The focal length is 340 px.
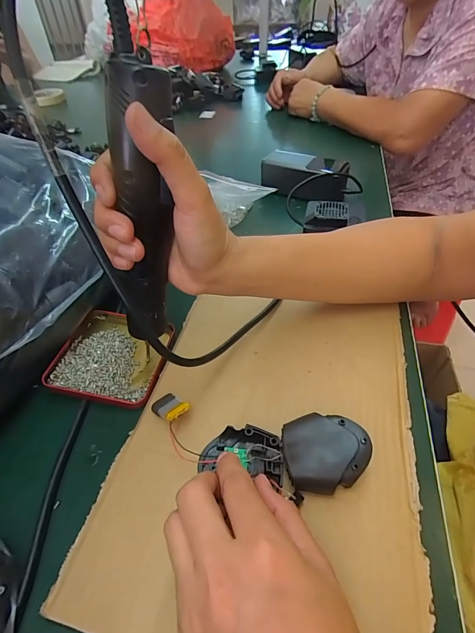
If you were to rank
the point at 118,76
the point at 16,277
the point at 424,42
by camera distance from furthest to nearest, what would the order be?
the point at 424,42
the point at 16,277
the point at 118,76

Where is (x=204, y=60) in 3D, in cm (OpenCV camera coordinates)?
(-11.6, -89.5, 119.3)

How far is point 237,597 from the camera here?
14.4 centimetres

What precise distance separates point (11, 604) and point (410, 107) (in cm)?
84.6

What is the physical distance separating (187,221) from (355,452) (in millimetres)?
196

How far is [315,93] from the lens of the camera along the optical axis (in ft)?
2.587

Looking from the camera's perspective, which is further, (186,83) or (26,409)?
(186,83)

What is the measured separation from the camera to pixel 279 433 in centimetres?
27.2

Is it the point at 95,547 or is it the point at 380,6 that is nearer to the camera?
the point at 95,547

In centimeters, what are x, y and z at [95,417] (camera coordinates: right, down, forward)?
(-12.5, 8.9, 29.9)

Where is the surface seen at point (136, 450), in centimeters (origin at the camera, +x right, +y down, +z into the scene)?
(-7.8, 10.4, 26.6)

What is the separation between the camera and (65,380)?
1.026 feet

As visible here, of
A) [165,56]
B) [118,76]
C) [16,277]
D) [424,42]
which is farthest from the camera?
[165,56]

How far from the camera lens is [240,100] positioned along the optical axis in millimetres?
974

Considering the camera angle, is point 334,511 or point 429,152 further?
point 429,152

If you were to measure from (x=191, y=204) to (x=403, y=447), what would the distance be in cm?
23.8

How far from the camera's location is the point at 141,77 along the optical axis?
7.56 inches

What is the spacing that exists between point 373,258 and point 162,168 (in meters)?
0.200

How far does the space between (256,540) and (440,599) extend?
13.5 cm

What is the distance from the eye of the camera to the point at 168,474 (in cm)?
25.2

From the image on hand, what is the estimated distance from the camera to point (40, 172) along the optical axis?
0.346 m

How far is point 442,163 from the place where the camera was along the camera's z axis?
2.610 ft

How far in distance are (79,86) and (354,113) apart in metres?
1.015
